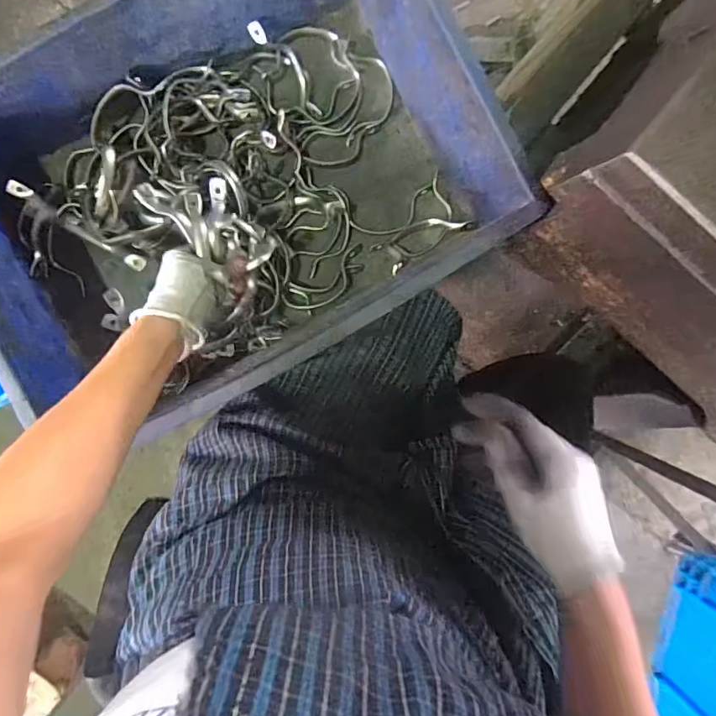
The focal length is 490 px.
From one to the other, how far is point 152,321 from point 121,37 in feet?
0.964

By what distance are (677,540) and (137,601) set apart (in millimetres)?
1217

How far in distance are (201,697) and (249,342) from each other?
37.2cm

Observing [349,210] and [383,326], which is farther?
[349,210]

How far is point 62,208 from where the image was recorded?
0.512 metres

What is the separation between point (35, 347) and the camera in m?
0.453

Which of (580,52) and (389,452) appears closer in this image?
(389,452)

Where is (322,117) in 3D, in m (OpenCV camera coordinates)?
(-0.045, -0.290, 0.572)

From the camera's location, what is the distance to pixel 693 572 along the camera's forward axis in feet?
2.034

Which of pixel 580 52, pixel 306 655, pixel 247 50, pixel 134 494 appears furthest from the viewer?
pixel 134 494

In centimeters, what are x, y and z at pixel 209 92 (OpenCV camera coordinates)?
(-17.1, -30.3, 52.7)

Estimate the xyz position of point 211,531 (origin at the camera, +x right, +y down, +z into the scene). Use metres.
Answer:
(-0.122, 0.141, 0.403)

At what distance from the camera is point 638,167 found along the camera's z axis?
13.41 inches

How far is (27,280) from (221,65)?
323 mm

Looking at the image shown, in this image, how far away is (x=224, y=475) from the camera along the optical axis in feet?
1.442

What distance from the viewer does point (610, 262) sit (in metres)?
0.463

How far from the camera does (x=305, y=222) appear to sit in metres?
0.581

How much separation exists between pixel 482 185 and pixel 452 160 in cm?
5.3

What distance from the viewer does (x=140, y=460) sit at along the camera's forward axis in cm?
105.2

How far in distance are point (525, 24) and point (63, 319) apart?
1.117 metres

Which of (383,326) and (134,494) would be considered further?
(134,494)

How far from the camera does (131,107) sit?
0.531 m

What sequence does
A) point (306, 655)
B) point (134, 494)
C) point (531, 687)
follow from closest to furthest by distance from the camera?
point (306, 655), point (531, 687), point (134, 494)
